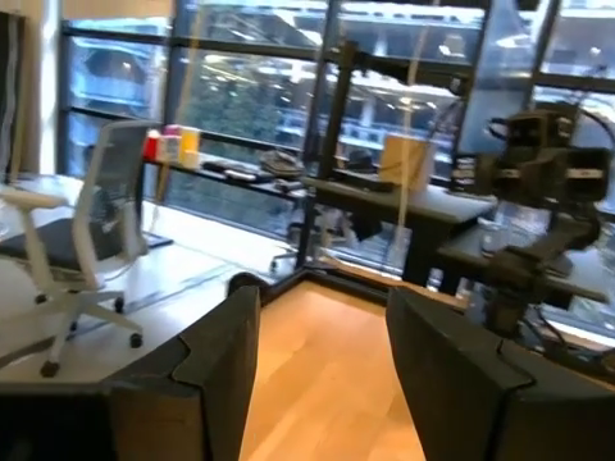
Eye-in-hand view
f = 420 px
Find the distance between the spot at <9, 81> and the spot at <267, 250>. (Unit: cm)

About 314 centimetres

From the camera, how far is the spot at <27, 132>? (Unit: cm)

About 421 centimetres

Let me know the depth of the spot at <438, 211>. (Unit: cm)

About 105 centimetres

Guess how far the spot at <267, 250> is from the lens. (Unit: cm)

About 372 centimetres

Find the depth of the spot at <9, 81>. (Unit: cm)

About 398 centimetres

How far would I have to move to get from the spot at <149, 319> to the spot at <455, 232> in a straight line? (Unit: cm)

About 174 centimetres

